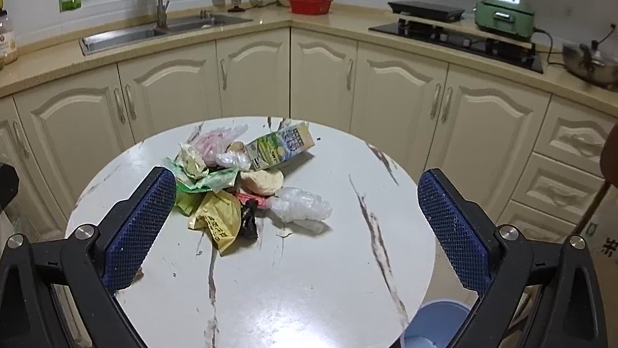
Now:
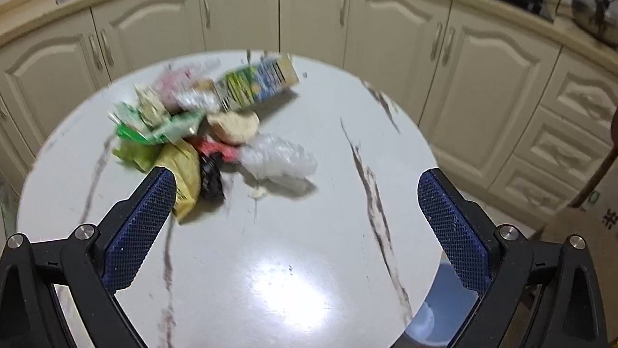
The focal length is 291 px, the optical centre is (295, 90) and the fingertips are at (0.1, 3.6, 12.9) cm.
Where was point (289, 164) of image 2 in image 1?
[311, 210]
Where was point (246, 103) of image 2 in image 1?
[273, 162]
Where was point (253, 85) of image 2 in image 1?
[278, 148]
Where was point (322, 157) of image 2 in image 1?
[335, 205]
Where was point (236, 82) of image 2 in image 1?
[265, 146]
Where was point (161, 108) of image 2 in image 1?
[202, 164]
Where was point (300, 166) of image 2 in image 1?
[319, 210]
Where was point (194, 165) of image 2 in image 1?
[235, 209]
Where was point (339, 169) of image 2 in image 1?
[348, 214]
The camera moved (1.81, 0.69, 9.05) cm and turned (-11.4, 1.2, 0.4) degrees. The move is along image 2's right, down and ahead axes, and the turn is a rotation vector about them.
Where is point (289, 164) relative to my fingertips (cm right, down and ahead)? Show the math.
Same point in image 1: (311, 210)
Lens distortion: too large to triangulate
Estimated depth ≈ 28.4 cm
Right of the camera ≈ -0.6 cm
Down from the camera ≈ 7.5 cm
Offset = (right, down, depth) − fingertips = (-0.6, 7.5, 28.4) − (0.1, 3.6, 12.9) = (-0.7, 3.9, 15.5) cm
Between the fingers? no
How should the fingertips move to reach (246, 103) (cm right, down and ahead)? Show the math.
Same point in image 1: (273, 162)
Lens distortion: small
Corrected for the turn = (273, 162) rotated by (11.4, -1.2, -0.4) degrees = (268, 103)
Disparity in x = 268 − 246 = 22 px
Pixels from centre = 268 − 295 = -27 px
Depth = (focal length × move right − pixels from centre × move ahead) ÷ disparity = (291 × 1.81 − (-27) × 9.05) ÷ 22 = (526.71 − (-244.35)) ÷ 22 = 771.06 ÷ 22 = 35.0 cm
Right of the camera ≈ -6.0 cm
Down from the camera ≈ 1.7 cm
Offset = (right, down, depth) − fingertips = (-6.0, 1.7, 35.0) − (0.1, 3.6, 12.9) = (-6.1, -1.9, 22.1) cm
Between the fingers? no
